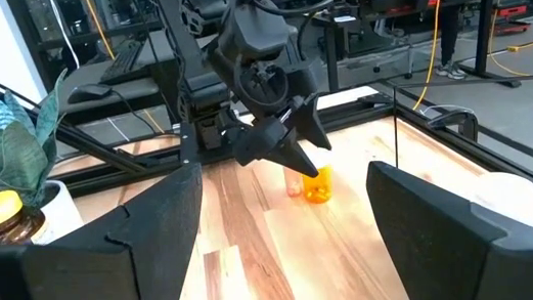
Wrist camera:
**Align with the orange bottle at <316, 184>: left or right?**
right

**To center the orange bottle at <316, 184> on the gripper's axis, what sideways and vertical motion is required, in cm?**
6.7 right, then 18.3 down

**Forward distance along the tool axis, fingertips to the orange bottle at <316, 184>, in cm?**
28.8

